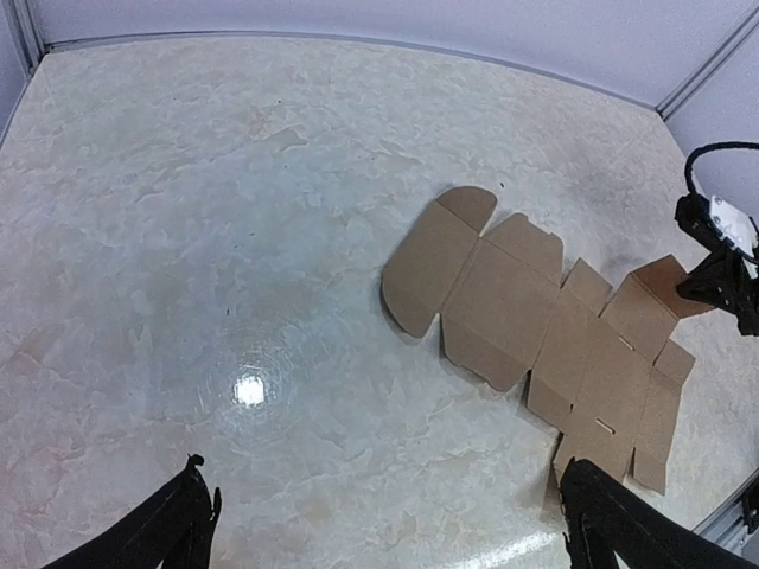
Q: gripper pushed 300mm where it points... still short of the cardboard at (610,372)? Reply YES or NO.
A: NO
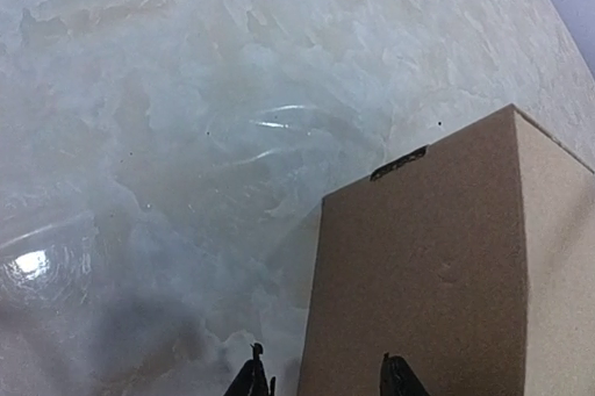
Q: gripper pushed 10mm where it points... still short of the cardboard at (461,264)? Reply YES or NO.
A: YES
